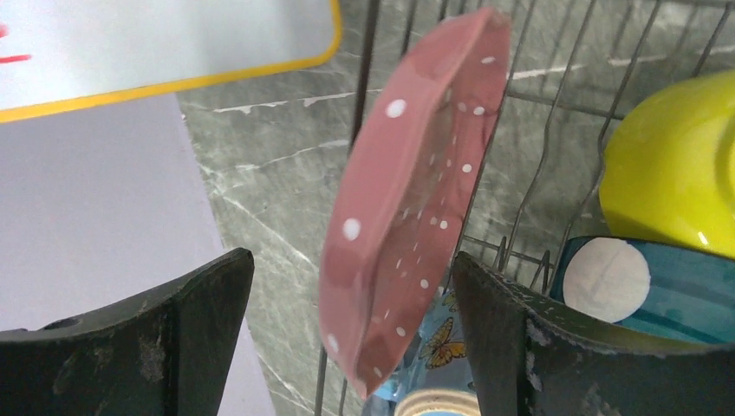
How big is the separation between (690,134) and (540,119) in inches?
4.13

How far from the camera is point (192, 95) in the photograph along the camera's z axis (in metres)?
0.382

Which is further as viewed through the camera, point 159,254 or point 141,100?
point 159,254

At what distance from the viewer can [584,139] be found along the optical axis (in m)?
0.245

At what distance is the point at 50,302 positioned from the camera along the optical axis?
0.994ft

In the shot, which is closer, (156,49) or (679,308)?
(679,308)

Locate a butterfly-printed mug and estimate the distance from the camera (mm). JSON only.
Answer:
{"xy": [442, 347], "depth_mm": 239}

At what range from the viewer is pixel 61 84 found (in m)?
0.200

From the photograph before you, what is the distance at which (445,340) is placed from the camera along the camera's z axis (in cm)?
24.5

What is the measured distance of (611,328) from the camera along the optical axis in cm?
7.4

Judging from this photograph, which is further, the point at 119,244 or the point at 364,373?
the point at 119,244

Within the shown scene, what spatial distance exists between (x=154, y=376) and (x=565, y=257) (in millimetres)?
196

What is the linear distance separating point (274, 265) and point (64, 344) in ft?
1.237

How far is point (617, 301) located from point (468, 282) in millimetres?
89

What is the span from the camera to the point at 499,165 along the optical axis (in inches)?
10.85

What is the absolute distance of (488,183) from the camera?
11.21 inches

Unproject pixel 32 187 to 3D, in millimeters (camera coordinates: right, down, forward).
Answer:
(-261, -18, 289)

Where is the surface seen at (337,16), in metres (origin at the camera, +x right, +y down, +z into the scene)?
(-0.020, -0.138, 0.263)
